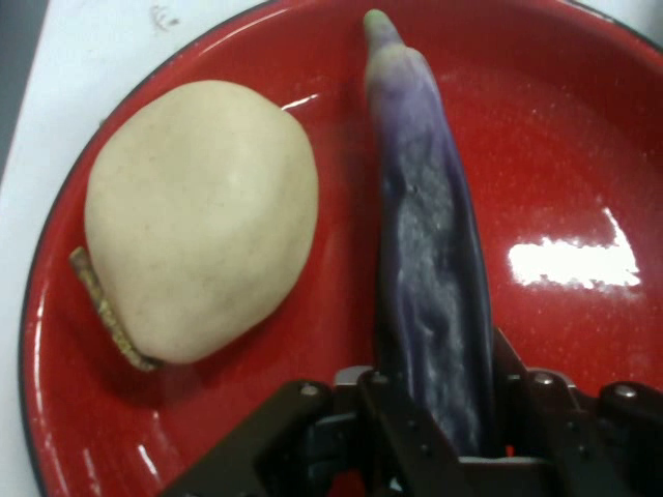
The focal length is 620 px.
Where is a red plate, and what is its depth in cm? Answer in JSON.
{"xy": [579, 135], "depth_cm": 23.5}
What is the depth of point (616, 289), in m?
0.221
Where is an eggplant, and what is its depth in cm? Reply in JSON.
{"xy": [429, 260], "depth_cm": 17.5}
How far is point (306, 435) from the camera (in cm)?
12.7
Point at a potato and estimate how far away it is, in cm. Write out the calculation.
Position in the image: (201, 217)
Edge pixels: (87, 287), (311, 147)
Apparent size = √((311 - 87)² + (287 - 147)²) = 264 px
Actual size ≈ 8.3 cm
Depth = focal length × actual size / apparent size = 620 × 8.3 / 264 = 19.5 cm
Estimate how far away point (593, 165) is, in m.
0.233
